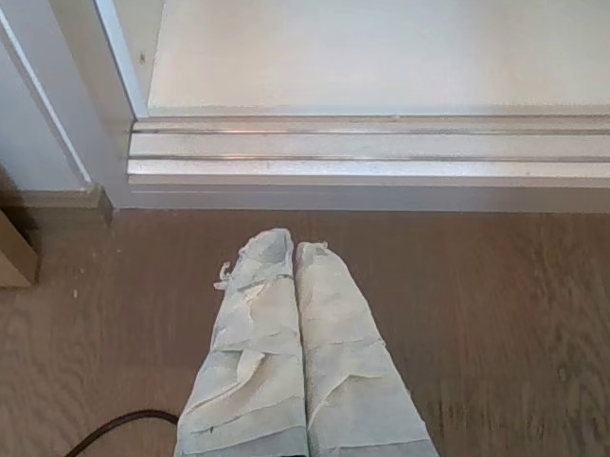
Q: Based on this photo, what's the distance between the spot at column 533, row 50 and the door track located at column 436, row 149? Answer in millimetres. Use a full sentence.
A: The distance from the spot at column 533, row 50 to the door track located at column 436, row 149 is 214 mm.
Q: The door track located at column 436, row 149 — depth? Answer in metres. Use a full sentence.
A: Looking through the camera, the door track located at column 436, row 149 is about 0.817 m away.
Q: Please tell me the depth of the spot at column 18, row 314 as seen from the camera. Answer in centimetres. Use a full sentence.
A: Relative to the camera, the spot at column 18, row 314 sits at a depth of 75.2 cm.
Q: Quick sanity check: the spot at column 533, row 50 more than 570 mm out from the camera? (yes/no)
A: yes
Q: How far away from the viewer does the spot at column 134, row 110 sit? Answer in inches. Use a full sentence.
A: The depth of the spot at column 134, row 110 is 32.4 in.
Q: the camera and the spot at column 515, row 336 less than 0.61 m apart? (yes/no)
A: no
